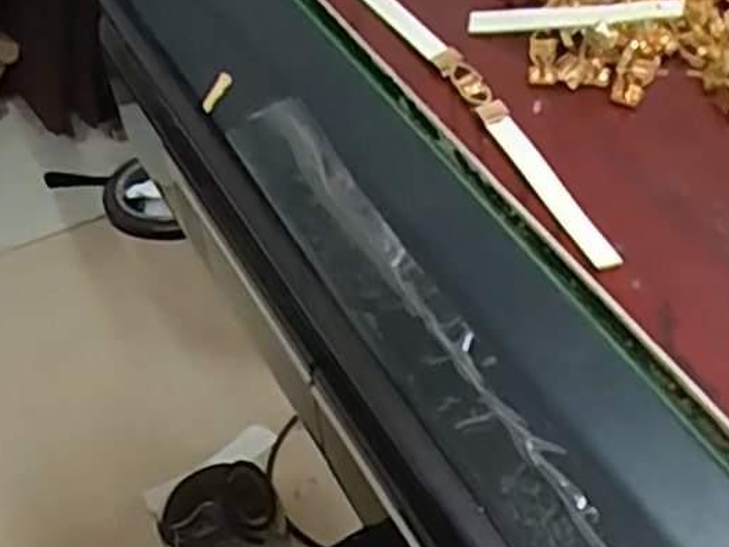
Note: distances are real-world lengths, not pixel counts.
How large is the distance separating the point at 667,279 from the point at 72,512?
1.15 m

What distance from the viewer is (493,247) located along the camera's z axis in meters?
0.33

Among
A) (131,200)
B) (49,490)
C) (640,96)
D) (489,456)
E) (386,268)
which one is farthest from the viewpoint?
(49,490)

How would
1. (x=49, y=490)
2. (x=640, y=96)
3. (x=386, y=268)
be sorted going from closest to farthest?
(x=386, y=268) < (x=640, y=96) < (x=49, y=490)

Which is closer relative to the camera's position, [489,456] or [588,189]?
[489,456]

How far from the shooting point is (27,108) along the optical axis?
1.51m

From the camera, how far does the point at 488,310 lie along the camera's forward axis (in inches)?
12.11

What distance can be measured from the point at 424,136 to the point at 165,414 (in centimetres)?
102.0

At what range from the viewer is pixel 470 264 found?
32.1cm

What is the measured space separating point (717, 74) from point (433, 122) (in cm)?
12.2

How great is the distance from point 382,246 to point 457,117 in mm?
81

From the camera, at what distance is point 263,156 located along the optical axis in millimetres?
377

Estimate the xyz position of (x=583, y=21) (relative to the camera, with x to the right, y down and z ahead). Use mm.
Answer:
(96, -110, 394)

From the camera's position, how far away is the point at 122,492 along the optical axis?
1292 millimetres

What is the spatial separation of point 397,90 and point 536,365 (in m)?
0.16

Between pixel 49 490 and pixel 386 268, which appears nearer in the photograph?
pixel 386 268

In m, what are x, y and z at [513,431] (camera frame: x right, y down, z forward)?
(0.047, 0.049, 0.279)

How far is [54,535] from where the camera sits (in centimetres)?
127.2

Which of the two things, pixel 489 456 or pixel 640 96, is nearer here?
pixel 489 456

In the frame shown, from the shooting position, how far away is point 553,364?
29.2cm

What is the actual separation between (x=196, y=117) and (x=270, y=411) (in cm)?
89.3

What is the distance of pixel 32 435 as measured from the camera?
1.31 meters

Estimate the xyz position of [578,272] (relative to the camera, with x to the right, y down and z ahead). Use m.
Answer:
(0.077, 0.000, 0.320)
